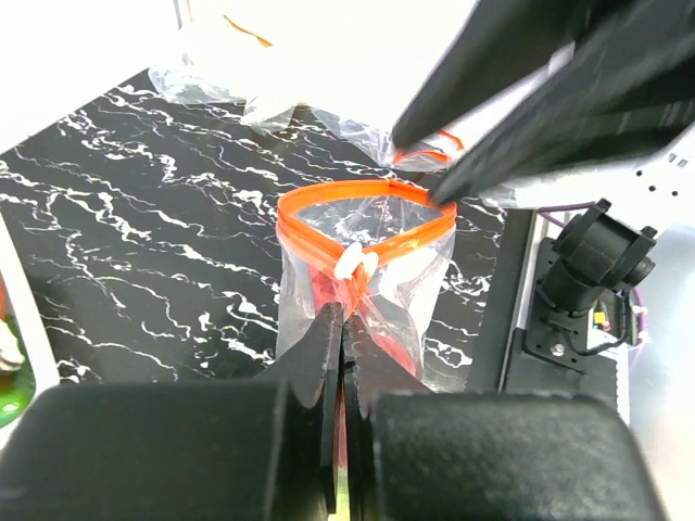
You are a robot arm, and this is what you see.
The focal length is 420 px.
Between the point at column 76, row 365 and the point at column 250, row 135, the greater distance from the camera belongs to the point at column 250, row 135.
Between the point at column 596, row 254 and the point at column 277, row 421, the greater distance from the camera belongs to the point at column 596, row 254.
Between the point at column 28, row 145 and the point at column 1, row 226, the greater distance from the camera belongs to the point at column 28, row 145.
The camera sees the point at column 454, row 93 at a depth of fourteen centimetres.
